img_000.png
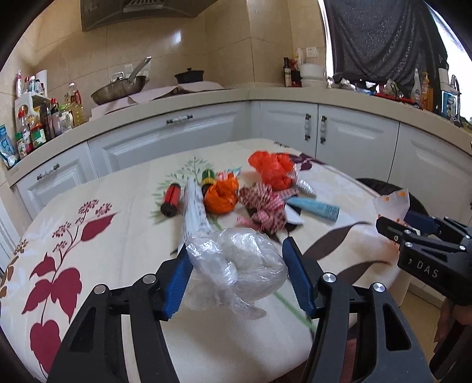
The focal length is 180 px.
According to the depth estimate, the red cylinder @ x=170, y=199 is 23.8 cm from the camera.
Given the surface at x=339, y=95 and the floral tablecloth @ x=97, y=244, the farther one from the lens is the surface at x=339, y=95.
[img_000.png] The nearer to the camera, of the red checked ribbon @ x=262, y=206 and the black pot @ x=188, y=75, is the red checked ribbon.
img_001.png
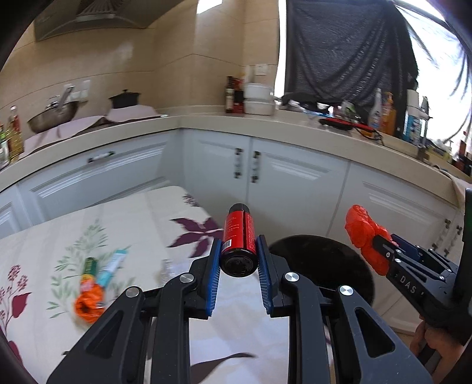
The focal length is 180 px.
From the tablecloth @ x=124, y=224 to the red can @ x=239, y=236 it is 31.6 cm.
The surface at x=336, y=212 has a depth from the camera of 51.5 cm.
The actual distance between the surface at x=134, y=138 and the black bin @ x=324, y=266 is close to 80.6 cm.
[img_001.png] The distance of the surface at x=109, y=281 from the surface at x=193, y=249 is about 14.9 cm.
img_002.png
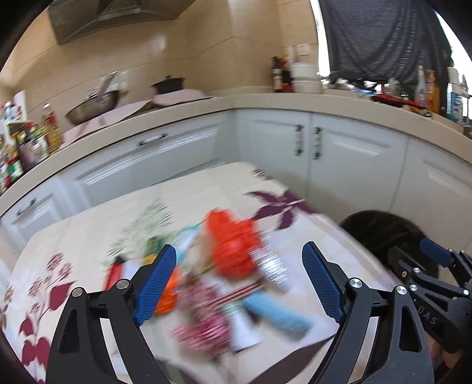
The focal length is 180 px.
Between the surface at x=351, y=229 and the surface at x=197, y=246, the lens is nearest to the surface at x=197, y=246.
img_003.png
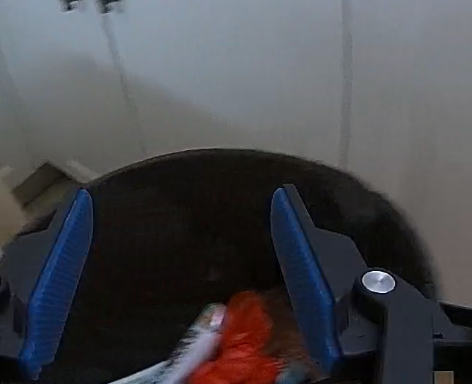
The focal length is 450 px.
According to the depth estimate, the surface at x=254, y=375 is 31.3 cm from the camera.
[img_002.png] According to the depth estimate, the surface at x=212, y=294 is 15.1 cm from the camera.
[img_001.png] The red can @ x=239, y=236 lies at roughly 10.9 cm from the camera.
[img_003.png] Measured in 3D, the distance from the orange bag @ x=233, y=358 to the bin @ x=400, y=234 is 15.0 cm.
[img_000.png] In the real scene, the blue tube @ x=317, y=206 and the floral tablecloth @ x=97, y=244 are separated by 30.3 cm, point to point.
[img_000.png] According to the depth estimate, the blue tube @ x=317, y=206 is 21.5 cm from the camera.
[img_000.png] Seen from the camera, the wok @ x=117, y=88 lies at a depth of 57.9 cm.
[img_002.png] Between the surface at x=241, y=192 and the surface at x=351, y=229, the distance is 26.0 cm.
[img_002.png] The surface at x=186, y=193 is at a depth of 36.6 cm.
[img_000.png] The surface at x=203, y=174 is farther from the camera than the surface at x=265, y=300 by 17.1 cm.
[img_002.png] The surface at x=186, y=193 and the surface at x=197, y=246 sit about 15.6 cm from each other.
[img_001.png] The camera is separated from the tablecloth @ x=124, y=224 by 31.7 cm.
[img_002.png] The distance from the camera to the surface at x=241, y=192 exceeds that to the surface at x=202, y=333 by 23.2 cm.
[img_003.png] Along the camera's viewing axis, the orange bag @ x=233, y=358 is 32.0 cm out.
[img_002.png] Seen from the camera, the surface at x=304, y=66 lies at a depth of 75.0 cm.
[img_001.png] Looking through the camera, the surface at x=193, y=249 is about 28.0 cm away.
